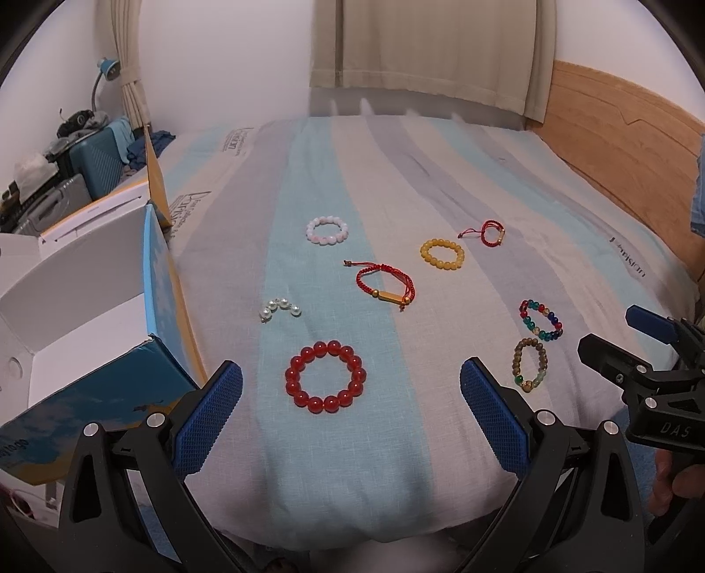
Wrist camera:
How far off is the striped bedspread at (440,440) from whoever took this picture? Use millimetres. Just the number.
196
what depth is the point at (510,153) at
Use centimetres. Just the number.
90
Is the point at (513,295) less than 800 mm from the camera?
Yes
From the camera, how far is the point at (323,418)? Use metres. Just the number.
0.21
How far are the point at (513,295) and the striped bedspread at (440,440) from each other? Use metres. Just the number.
0.22
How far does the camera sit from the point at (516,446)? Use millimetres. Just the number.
58
